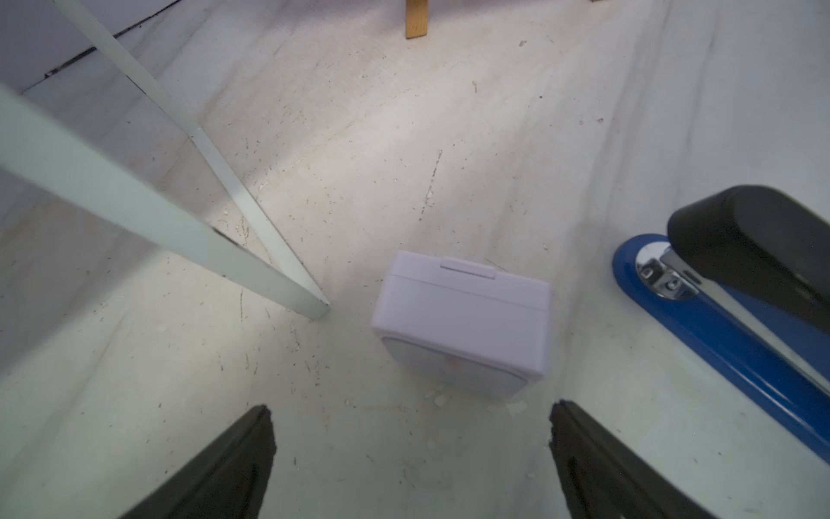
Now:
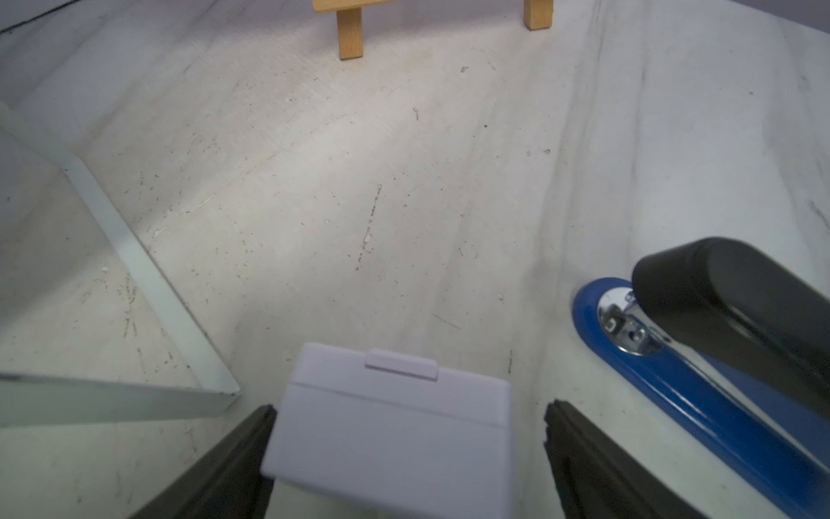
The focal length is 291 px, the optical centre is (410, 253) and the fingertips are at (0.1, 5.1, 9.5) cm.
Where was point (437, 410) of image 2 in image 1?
[494, 297]
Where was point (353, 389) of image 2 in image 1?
[433, 281]
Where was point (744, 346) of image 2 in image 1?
[763, 275]
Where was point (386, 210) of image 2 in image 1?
[445, 172]
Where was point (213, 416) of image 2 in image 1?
[312, 320]
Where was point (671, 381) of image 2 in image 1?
[702, 323]
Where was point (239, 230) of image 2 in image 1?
[324, 185]
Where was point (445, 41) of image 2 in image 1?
[505, 16]
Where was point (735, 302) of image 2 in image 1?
[757, 236]
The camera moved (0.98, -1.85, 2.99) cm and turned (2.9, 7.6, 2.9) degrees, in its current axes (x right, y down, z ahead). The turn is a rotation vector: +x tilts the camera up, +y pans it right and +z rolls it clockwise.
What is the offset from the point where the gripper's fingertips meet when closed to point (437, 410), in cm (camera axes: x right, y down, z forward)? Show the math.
In image 1: (494, 297)
Lens distortion: small
Without the rotation = (494, 297) rotated by (-2.9, -7.6, -2.9) degrees = (456, 307)
Shift in y = 307 - 410 = -103 px
Pixels from centre = 307 - 253 = 54 px
Depth = (focal length · move down - pixels from centre · move ahead) / shift = (291 · (-1.85) - 54 · 2.99) / (-103) = (-538.35 - 161.46) / (-103) = -699.81 / (-103) = 6.8 cm
Right of the camera ≈ 0.6 cm
Down from the camera ≈ 3.4 cm
From the fingertips = (right, down, depth) - fingertips = (0.6, 3.4, 6.8) - (0.1, 5.1, 9.5) = (0.5, -1.7, -2.7) cm
Would the fingertips close on that exact spot? no
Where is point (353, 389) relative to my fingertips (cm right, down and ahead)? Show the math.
In image 1: (433, 281)
Lens distortion: small
Without the rotation = (433, 281) rotated by (-2.9, -7.6, -2.9) degrees = (396, 296)
Shift in y = 296 - 389 = -93 px
Pixels from centre = 296 - 253 = 43 px
Depth = (focal length · move down - pixels from centre · move ahead) / shift = (291 · (-1.85) - 43 · 2.99) / (-93) = (-538.35 - 128.57) / (-93) = -666.92 / (-93) = 7.2 cm
Right of the camera ≈ -1.4 cm
Down from the camera ≈ 3.1 cm
From the fingertips = (right, down, depth) - fingertips = (-1.4, 3.1, 7.2) - (0.1, 5.1, 9.5) = (-1.5, -2.0, -2.3) cm
Would the fingertips close on that exact spot? no
